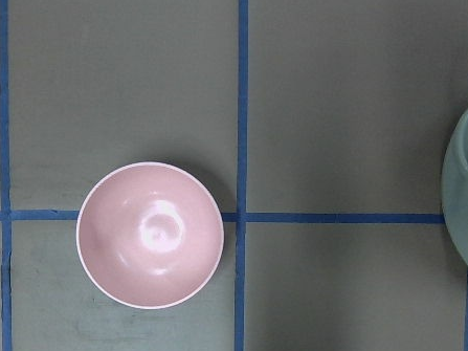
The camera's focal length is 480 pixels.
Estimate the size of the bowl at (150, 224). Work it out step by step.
True size ≈ 13.5 cm
Opposite edges: (76, 235), (223, 235)
Size in the image = 223 − 76 = 147 px
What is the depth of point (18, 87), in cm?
48.7
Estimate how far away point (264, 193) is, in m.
0.495
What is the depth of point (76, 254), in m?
0.498
